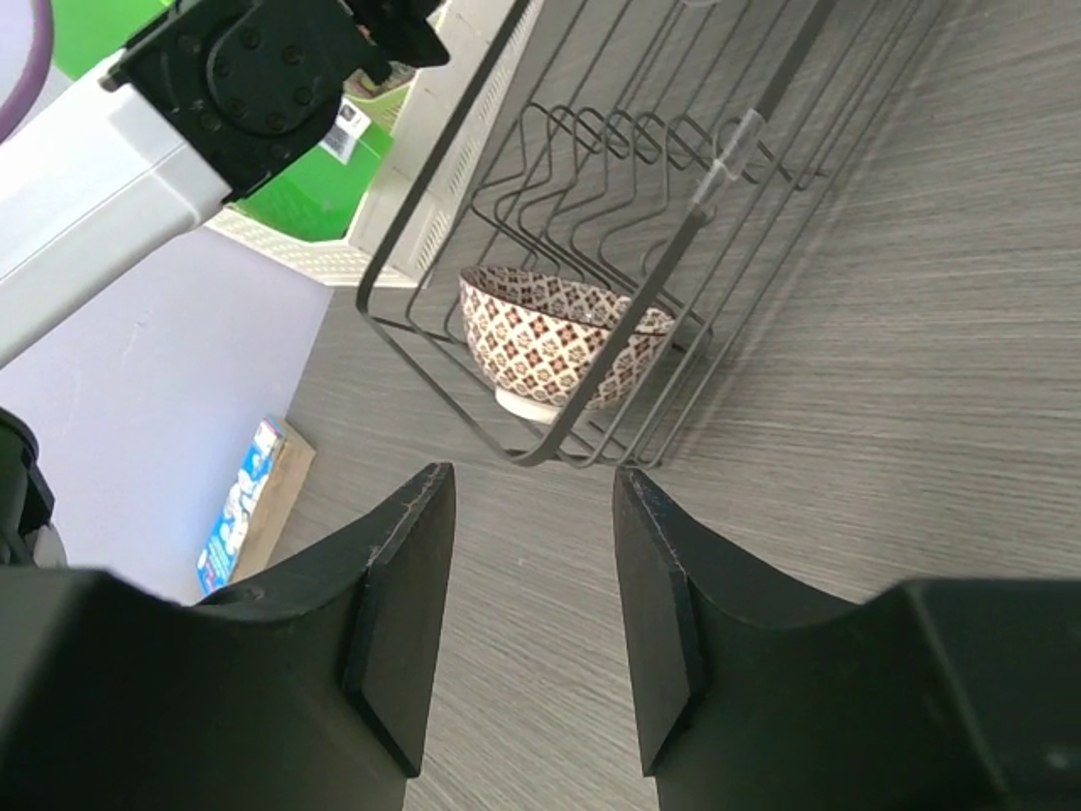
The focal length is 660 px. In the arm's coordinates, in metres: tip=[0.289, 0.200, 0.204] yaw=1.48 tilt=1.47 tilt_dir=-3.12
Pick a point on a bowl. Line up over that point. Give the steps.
Bowl: at (537, 328)
Where the gripper would land: (862, 624)
Gap right in the image ≈ -0.066 m
Gap up in the image ≈ 0.116 m
Image right, in the arm's axes = (cos(yaw), sin(yaw)) = (cos(1.48), sin(1.48)) = (0.091, 0.996)
Image up, in the arm's axes = (-sin(yaw), cos(yaw)) = (-0.996, 0.091)
Move = gap right * image right + gap up * image up = -0.066 * (0.091, 0.996) + 0.116 * (-0.996, 0.091) = (-0.122, -0.055) m
Target = tip + move = (0.289, 0.200) + (-0.122, -0.055) = (0.167, 0.145) m
Distance to move = sqrt((-0.122)^2 + (-0.055)^2) = 0.134 m
Already lined up (within 0.02 m)? 0.134 >= 0.02, so no
